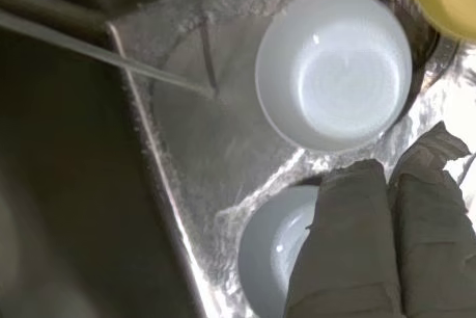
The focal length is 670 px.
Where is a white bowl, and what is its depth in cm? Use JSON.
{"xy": [333, 70], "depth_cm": 52.5}
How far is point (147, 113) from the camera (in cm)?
59.5
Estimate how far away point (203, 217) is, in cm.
58.9
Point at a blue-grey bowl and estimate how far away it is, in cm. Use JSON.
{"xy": [274, 248], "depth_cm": 55.6}
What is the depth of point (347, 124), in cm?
52.3
